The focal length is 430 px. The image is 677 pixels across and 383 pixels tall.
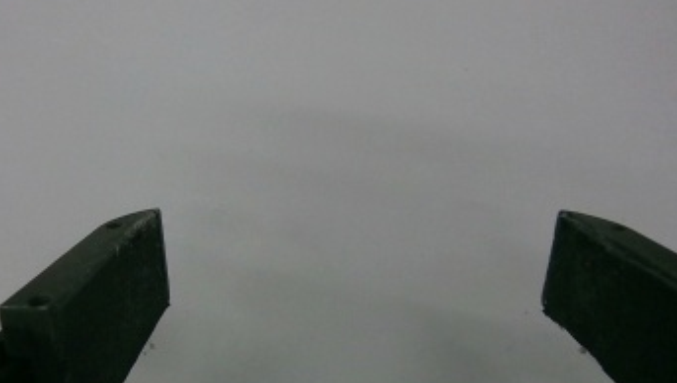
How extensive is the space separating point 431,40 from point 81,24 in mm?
155

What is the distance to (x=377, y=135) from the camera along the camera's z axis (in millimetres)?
160

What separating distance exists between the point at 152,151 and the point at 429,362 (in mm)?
112

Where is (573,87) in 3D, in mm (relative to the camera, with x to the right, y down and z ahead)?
(97, -43, 183)

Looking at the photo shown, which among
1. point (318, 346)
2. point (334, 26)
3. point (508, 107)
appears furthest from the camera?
point (334, 26)

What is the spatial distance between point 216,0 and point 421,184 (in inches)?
5.24

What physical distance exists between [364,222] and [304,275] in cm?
2.6

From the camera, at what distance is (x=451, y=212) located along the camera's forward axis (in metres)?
0.143

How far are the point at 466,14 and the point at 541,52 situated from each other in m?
0.039

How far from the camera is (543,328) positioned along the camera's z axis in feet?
0.403

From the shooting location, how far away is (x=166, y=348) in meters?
0.111

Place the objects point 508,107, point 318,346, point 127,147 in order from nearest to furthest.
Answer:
point 318,346, point 127,147, point 508,107

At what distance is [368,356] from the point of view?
114mm

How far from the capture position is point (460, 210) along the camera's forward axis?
144 millimetres

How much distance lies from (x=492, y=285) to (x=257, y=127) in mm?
96

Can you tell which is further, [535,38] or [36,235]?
[535,38]

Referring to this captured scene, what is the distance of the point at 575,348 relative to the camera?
120mm

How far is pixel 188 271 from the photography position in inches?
4.86

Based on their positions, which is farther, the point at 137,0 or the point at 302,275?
the point at 137,0

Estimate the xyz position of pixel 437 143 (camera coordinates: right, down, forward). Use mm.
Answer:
(36, -18, 160)

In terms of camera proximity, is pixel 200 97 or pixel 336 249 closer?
pixel 336 249

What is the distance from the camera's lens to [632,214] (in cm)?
14.8

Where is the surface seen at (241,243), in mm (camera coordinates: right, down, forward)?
(-30, 16, 130)
